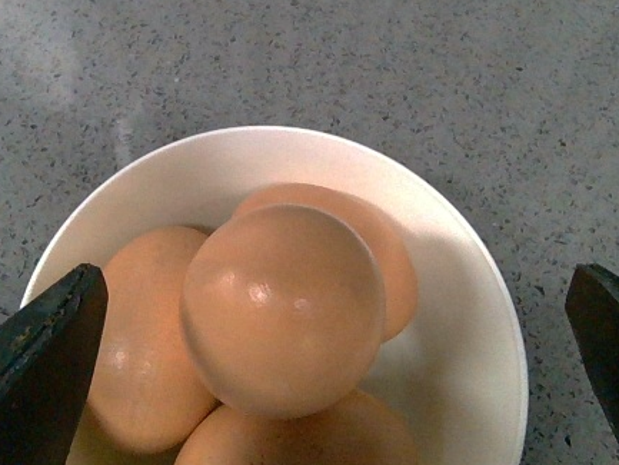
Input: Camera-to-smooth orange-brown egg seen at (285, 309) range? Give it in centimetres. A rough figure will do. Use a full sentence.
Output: The smooth orange-brown egg seen at (285, 309) is at a depth of 10 cm.
